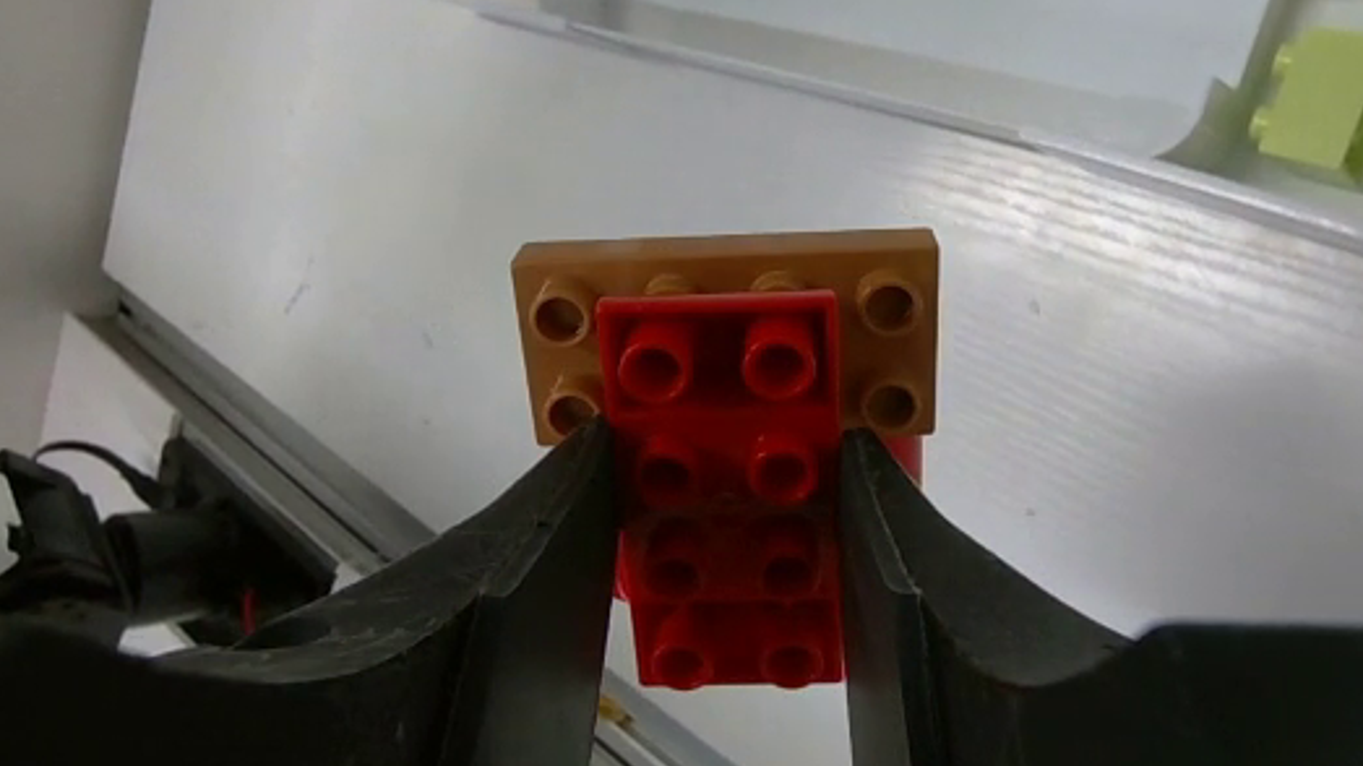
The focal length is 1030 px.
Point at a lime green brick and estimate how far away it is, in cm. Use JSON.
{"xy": [1338, 76], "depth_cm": 23.7}
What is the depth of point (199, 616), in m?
0.56
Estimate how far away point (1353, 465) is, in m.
0.26
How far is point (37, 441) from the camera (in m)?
0.77
